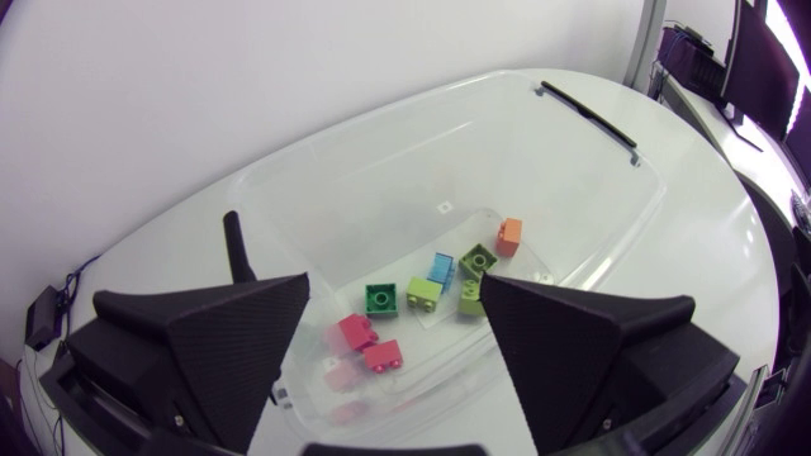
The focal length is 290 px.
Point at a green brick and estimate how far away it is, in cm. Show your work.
Pixel: (423, 291)
Opposite edges: (407, 290), (438, 298)
Apparent size = sqrt((438 - 407)**2 + (298 - 290)**2) = 32 px
Actual size ~ 3.0 cm
Depth = focal length * actual size / apparent size = 290 * 3.0 / 32 = 27.2 cm
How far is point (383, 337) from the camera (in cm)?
27.2
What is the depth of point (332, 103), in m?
0.495
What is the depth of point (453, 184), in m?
0.299
